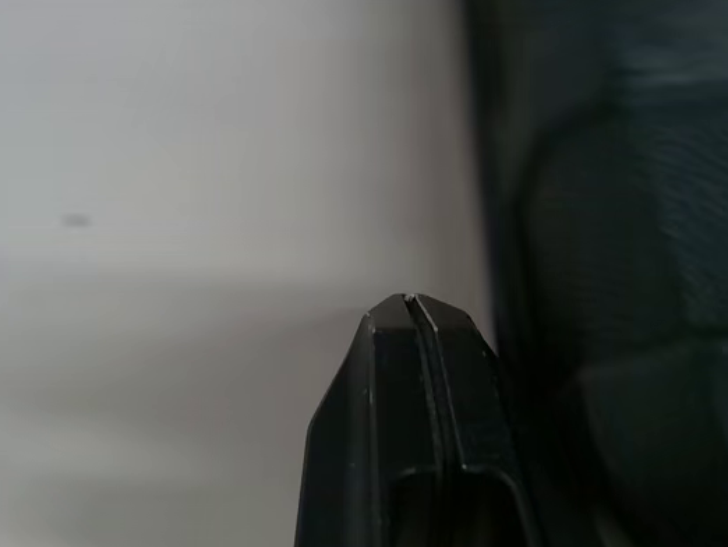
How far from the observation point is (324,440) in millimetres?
65

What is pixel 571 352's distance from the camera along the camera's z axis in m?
0.069

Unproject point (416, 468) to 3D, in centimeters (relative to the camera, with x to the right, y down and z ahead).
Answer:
(0.5, 2.0, 5.7)

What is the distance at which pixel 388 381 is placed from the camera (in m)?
0.067

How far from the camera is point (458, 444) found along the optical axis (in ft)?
0.198

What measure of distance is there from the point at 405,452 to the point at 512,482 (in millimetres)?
12

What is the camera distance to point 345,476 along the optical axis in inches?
2.32

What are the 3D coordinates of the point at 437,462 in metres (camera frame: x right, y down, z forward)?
(0.008, 0.020, 0.058)

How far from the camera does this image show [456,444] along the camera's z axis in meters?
0.060

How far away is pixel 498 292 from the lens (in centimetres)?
8.8

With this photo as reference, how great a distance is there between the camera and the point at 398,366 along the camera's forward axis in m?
0.069

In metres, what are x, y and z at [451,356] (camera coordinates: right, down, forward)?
(0.011, 0.011, 0.070)

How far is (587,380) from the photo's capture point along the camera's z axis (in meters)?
0.067
